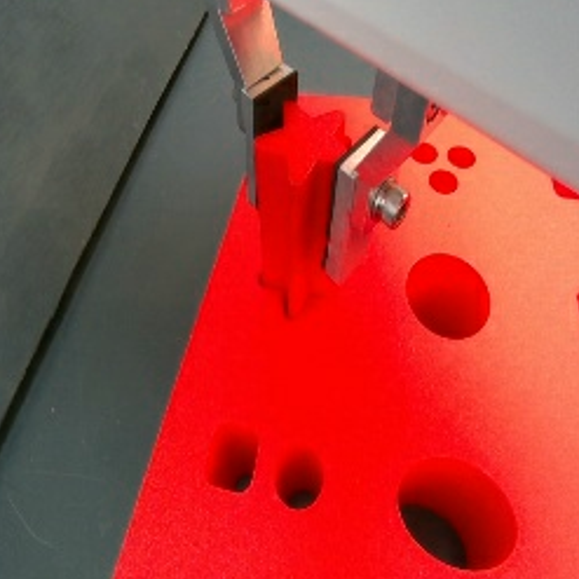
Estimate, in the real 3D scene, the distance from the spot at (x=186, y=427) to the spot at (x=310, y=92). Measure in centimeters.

27.3

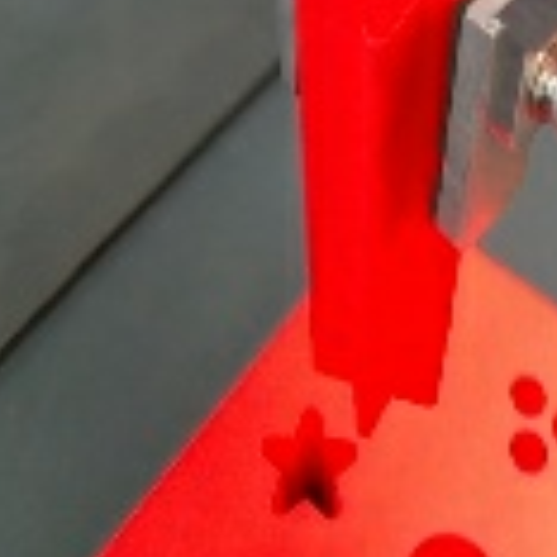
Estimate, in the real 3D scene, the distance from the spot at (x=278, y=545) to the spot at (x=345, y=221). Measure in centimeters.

15.5

